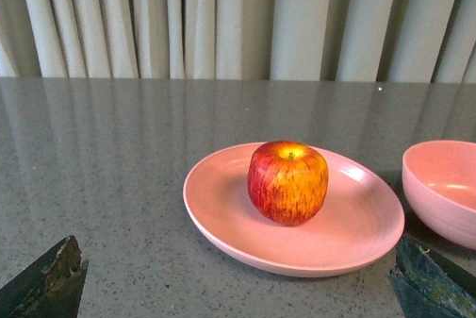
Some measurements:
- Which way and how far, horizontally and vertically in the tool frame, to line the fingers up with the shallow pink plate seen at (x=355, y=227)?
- right: 13.3 centimeters; down: 15.0 centimeters
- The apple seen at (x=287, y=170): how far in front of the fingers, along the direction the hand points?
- ~18.5 centimeters
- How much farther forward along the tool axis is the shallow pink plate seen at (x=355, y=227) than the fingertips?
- ~18.4 centimeters
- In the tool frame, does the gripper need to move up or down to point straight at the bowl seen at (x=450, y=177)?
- down
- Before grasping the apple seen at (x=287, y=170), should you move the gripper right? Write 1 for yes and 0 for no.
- 1
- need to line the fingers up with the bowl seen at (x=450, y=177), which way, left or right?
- right
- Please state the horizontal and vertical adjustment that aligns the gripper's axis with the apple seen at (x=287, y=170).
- right: 6.4 centimeters; down: 9.0 centimeters
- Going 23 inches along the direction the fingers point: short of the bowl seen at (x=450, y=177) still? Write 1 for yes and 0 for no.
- 0
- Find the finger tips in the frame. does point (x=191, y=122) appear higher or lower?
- higher
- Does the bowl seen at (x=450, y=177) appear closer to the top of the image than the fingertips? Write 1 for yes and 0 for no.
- 1
